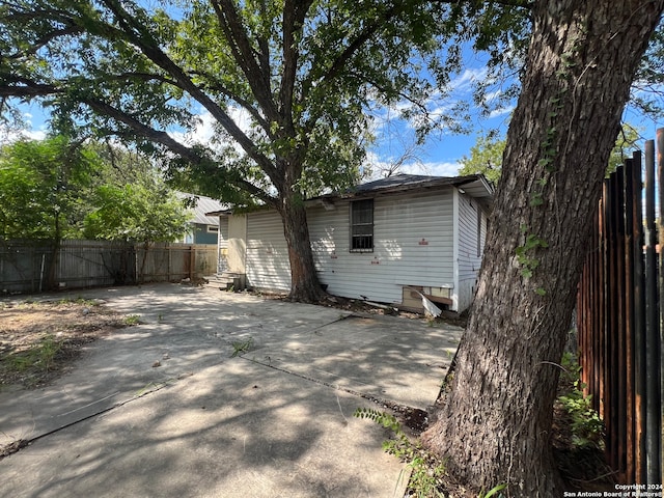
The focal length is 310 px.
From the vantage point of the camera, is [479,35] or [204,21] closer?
[479,35]

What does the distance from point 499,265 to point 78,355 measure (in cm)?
508

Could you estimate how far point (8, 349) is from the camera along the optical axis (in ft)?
13.9

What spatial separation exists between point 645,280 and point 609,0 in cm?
136

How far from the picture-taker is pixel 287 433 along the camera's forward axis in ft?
7.69

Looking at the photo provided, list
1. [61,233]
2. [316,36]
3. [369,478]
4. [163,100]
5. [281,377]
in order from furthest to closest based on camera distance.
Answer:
[61,233]
[163,100]
[316,36]
[281,377]
[369,478]

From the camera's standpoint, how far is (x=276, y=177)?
8.29 metres

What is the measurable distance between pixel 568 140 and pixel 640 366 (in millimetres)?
1180

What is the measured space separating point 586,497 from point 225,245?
41.0ft

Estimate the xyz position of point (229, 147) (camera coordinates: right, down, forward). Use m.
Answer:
(-3.54, -3.50, 10.70)

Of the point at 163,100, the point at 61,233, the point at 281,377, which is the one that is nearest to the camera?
the point at 281,377

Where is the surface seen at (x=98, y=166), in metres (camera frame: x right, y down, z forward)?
(-8.43, -2.97, 11.15)

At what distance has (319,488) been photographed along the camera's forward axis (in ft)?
5.90

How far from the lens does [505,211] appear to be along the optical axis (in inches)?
70.1

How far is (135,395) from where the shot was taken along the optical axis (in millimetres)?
2939

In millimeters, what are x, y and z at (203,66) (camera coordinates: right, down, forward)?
(-4068, -5781, 9820)

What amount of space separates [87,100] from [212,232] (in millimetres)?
14622

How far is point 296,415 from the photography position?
260 centimetres

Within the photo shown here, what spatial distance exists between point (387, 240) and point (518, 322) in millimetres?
6421

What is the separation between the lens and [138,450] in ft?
6.93

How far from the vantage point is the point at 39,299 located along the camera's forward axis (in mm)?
8641

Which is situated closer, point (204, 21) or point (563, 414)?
point (563, 414)

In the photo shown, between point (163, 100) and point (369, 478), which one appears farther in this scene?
point (163, 100)
